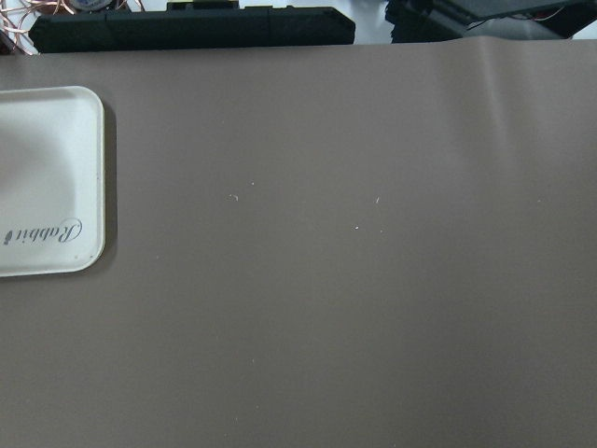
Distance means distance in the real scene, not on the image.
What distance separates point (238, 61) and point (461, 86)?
246mm

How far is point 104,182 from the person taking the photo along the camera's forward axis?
0.479m

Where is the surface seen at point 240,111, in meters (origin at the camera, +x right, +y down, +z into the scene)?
(-0.065, -0.128, 0.482)

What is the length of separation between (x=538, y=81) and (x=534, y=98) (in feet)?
0.063

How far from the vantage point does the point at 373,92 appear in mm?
474

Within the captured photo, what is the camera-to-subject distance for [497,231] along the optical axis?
0.455 meters

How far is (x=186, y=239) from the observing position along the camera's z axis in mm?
474

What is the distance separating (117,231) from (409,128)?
0.340 metres

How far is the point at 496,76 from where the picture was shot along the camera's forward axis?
0.467m

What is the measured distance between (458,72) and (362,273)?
24.2cm

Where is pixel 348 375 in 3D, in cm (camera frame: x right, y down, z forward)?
(5.2, 15.6, 45.3)

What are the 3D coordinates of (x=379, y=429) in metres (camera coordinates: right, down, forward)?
(0.083, 0.210, 0.448)

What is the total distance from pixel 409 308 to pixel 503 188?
162mm

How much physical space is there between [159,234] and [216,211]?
68mm

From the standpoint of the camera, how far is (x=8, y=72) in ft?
1.633

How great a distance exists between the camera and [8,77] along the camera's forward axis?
0.497 meters

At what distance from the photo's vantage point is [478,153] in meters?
0.462

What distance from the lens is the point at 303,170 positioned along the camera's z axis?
0.472m
